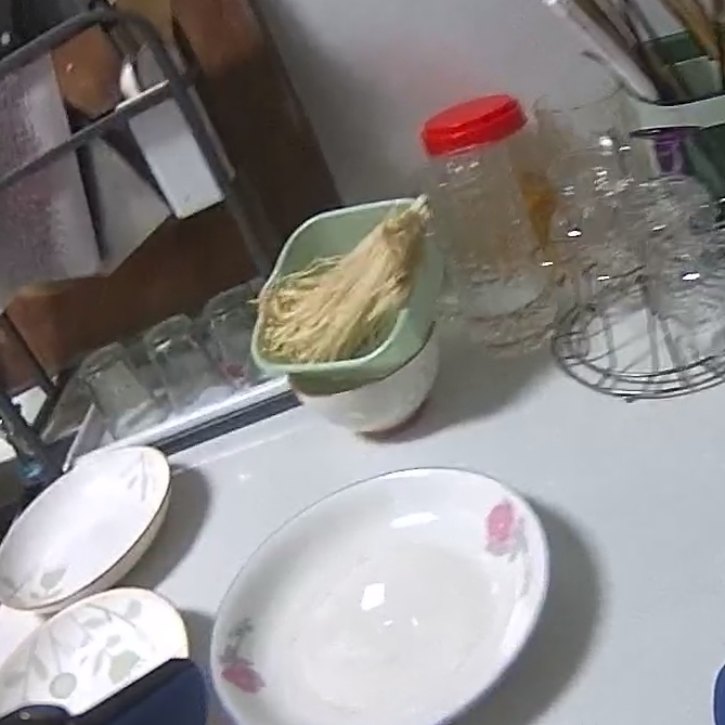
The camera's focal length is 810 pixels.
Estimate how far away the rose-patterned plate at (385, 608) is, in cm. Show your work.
Real size ≈ 20.2 cm
Edge pixels: (231, 717), (533, 510)
Apparent size = √((533 − 231)² + (717 − 510)²) = 366 px
Depth = focal length × real size ÷ apparent size = 810 × 20.2 ÷ 366 = 44.7 cm
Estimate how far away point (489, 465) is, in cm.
54.6
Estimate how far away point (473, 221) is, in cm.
57.2
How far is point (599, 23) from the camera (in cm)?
55.3
